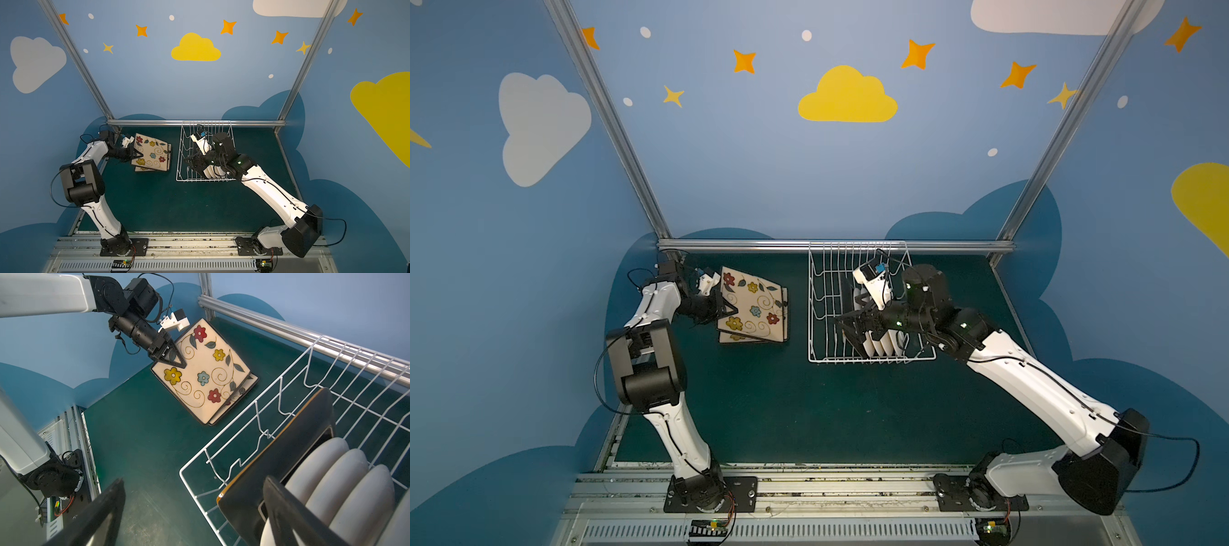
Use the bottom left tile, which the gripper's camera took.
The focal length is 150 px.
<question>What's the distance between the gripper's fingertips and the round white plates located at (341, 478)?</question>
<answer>about 186 mm</answer>
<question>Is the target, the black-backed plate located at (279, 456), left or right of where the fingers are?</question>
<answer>right</answer>
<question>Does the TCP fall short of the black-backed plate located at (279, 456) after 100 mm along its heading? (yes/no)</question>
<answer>no</answer>
